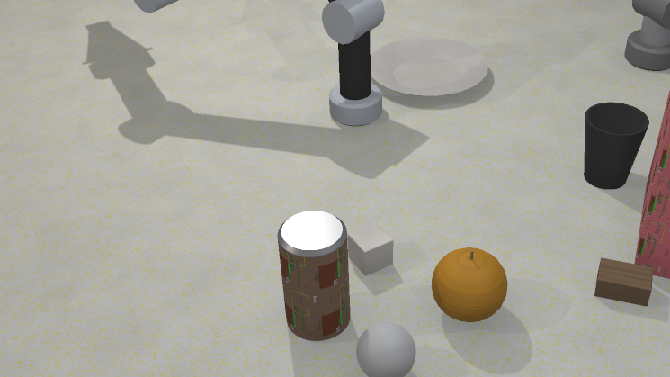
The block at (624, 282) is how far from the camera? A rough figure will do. I'd estimate 84 centimeters.
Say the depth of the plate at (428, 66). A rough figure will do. Around 126 centimeters.
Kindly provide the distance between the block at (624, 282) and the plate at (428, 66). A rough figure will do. Roughly 53 centimeters in a straight line.
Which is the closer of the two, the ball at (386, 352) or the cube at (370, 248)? It looks like the ball is nearer.
